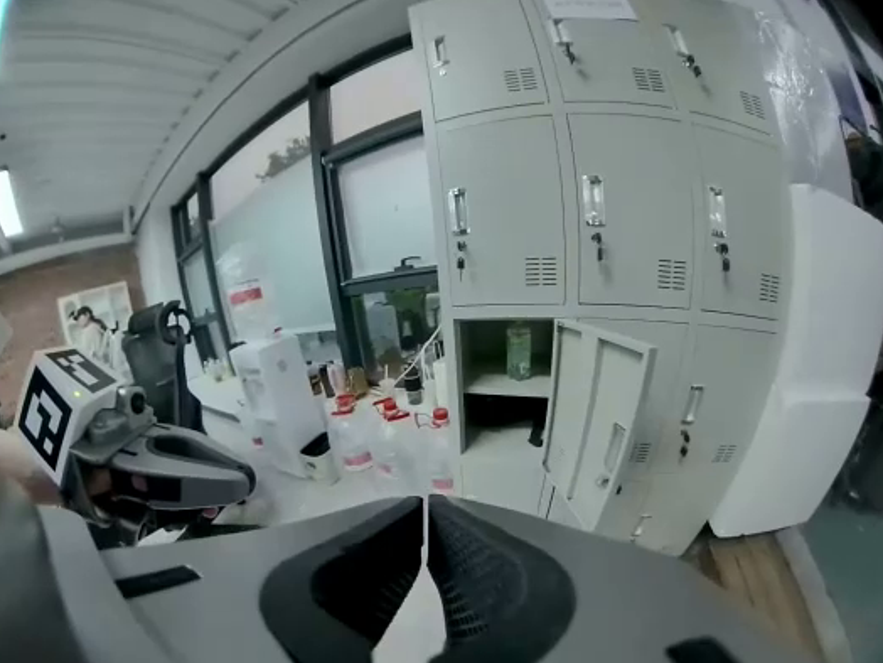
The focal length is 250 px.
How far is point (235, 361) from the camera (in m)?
1.297
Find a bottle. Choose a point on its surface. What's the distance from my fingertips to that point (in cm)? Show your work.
Where the fingertips would meet: pixel (408, 490), depth ≈ 10.7 cm
Bottle: pixel (346, 422), depth ≈ 129.4 cm
Forward = object depth - fingertip depth = 129.4 - 10.7 = 118.7 cm
Right of the fingertips ≈ -40.3 cm
Down from the fingertips ≈ 22.2 cm
Total distance = √(forward² + right² + down²) = √(118.7² + (-40.3)² + 22.2²) = 127.3 cm
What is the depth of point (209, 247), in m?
2.097
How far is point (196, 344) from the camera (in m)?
2.831
